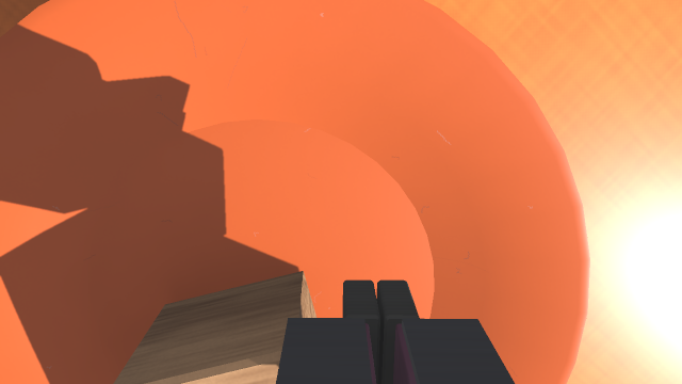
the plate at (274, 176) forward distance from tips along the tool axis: 4.0 centimeters.
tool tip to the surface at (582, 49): 10.3 centimeters.
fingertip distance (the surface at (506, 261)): 5.4 centimeters.
